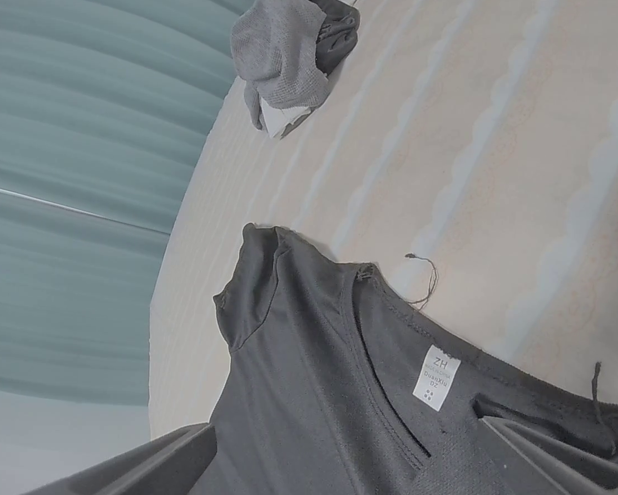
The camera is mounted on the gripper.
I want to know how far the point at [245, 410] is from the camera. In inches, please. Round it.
11
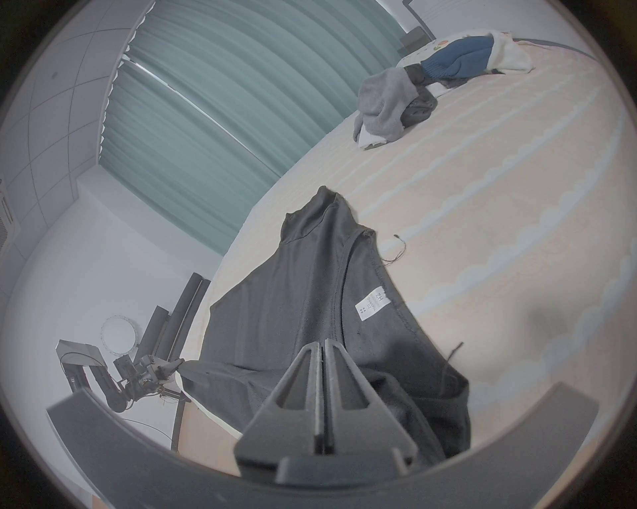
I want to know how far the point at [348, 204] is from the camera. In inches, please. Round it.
11
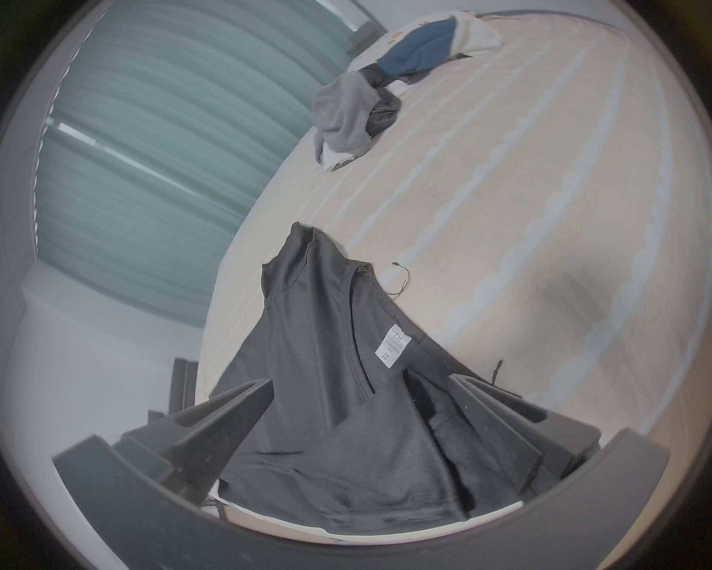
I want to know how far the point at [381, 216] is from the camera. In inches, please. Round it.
9
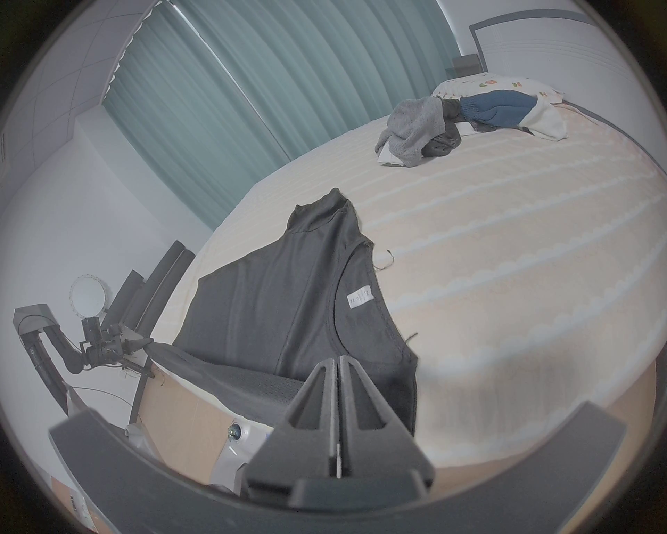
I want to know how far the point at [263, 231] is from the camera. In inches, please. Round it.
21
